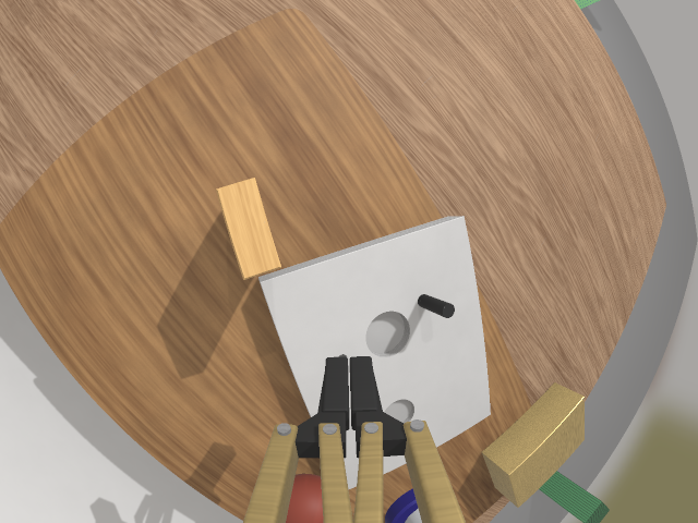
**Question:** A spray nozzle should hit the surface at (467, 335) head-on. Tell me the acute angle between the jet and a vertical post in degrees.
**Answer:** Approx. 0 deg.

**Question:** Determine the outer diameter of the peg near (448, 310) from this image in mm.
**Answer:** Approx. 11 mm.

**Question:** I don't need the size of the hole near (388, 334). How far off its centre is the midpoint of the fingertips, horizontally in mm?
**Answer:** Approx. 69 mm.

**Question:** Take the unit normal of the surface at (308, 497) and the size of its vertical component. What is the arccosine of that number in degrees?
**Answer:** Approx. 64 deg.

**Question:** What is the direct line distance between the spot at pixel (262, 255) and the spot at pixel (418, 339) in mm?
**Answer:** Approx. 163 mm.

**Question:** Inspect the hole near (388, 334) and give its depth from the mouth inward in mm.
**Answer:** Approx. 10 mm.

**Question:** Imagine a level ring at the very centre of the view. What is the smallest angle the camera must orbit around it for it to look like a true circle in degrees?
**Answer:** Approx. 19 deg.

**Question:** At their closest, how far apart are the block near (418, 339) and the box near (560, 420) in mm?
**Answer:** Approx. 82 mm.

